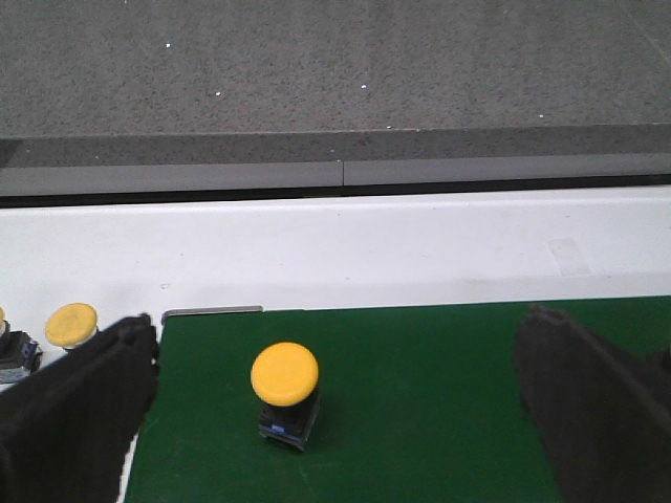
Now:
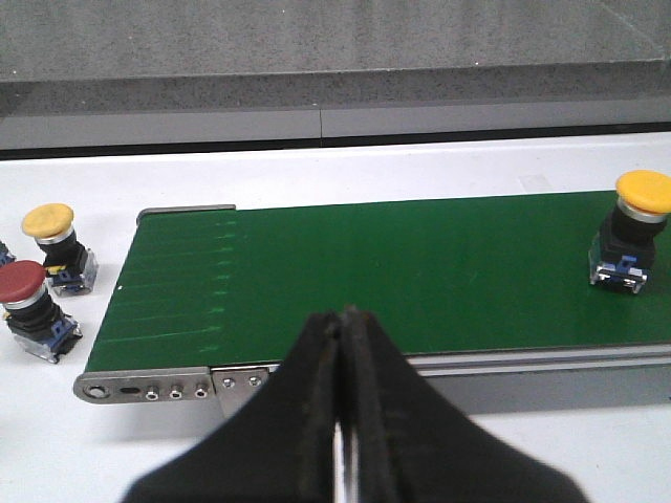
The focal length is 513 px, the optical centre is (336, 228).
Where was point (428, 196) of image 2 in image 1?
[454, 264]
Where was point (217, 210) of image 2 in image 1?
[243, 313]
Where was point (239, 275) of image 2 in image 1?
hidden
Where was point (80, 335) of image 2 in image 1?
hidden
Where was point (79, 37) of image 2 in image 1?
[87, 73]
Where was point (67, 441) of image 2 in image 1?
out of view
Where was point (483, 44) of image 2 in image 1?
[518, 94]
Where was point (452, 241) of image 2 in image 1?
[487, 362]
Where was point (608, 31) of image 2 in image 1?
[651, 78]
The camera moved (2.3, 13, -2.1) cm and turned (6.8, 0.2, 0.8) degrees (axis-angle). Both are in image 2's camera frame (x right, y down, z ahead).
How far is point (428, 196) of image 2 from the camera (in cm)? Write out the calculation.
Match in image 1: (454, 264)
Lens distortion: small
Without the rotation = (454, 264) rotated by (-6.8, -0.2, -0.8) degrees = (455, 324)
Parallax in y = 324 - 196 = 128 px
Pixels from centre = 324 - 228 = 96 px
Depth = (focal length * move down - pixels from centre * move ahead) / parallax = (513 * 13 - 96 * (-2.1)) / 128 = (6669 - (-201.6)) / 128 = 6870.6 / 128 = 53.7 cm
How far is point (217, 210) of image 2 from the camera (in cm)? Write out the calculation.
Match in image 1: (243, 313)
Lens distortion: small
Without the rotation = (243, 313) rotated by (-6.8, -0.2, -0.8) degrees = (240, 379)
Parallax in y = 379 - 210 = 169 px
Pixels from centre = 379 - 228 = 151 px
Depth = (focal length * move down - pixels from centre * move ahead) / parallax = (513 * 13 - 151 * (-2.1)) / 169 = (6669 - (-317.1)) / 169 = 6986.1 / 169 = 41.3 cm
